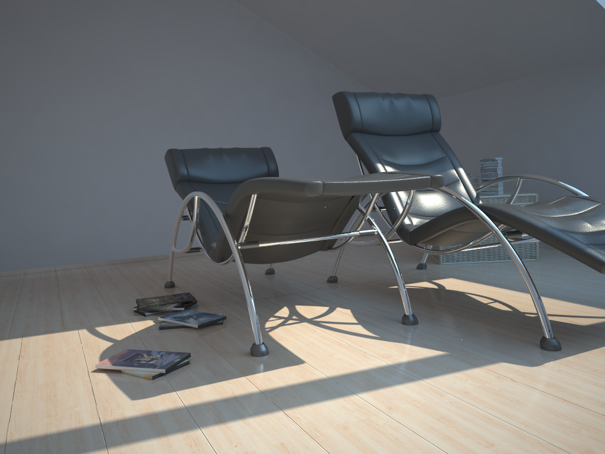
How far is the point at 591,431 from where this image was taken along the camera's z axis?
1.37 meters

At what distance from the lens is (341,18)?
488 centimetres

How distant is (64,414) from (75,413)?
0.10ft

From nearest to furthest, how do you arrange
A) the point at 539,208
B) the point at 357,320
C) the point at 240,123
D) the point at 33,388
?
the point at 33,388, the point at 539,208, the point at 357,320, the point at 240,123

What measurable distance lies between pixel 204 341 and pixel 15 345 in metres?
0.91

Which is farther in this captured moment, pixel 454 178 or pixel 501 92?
pixel 501 92

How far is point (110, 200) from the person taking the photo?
4927 millimetres

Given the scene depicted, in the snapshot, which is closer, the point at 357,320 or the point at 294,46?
the point at 357,320

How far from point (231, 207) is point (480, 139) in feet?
11.7

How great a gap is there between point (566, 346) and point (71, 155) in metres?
4.29

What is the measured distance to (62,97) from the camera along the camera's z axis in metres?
4.70

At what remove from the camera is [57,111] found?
4.69 m

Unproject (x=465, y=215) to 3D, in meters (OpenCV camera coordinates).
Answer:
(0.75, -0.05, 2.42)

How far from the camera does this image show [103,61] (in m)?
4.83

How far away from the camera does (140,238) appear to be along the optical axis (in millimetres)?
5067

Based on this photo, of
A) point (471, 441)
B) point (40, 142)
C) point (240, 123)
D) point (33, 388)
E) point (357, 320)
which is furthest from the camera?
point (240, 123)

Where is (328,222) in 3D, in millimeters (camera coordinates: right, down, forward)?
(138, -23, 2756)

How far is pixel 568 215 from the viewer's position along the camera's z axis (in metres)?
2.37

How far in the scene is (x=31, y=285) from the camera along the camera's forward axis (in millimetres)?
4058

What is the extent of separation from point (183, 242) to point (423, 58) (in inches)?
116

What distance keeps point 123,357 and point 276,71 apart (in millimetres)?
4153

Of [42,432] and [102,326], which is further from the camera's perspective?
[102,326]

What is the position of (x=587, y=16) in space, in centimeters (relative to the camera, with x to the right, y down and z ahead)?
(198, -146, 364)
